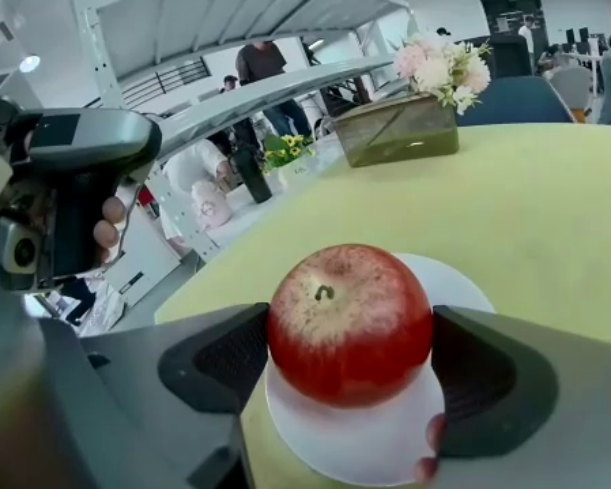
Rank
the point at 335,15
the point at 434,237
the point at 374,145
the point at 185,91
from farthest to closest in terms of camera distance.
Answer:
the point at 185,91
the point at 335,15
the point at 374,145
the point at 434,237

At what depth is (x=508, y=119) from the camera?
0.342 metres

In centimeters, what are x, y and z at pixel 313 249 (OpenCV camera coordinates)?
(0.9, 0.6, 24.3)

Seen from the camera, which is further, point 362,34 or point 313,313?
point 362,34

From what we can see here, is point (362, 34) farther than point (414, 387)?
Yes

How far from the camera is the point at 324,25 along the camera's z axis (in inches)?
40.04

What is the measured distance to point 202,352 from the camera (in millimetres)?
59

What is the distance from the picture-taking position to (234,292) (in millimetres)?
253

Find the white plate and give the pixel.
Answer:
(355, 450)

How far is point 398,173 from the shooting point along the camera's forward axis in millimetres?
285

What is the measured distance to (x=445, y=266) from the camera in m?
0.134

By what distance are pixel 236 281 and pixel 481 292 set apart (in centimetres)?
25.8

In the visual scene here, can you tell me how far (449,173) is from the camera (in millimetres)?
223

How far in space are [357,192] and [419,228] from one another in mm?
135

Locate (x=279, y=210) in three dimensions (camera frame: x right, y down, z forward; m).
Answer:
(-0.048, -0.061, 0.380)

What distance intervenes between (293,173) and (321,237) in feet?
1.885

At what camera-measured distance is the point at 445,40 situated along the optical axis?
0.511 feet

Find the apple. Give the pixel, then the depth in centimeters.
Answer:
(347, 326), 6.8 centimeters

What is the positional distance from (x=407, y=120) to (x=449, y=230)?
20.3 centimetres
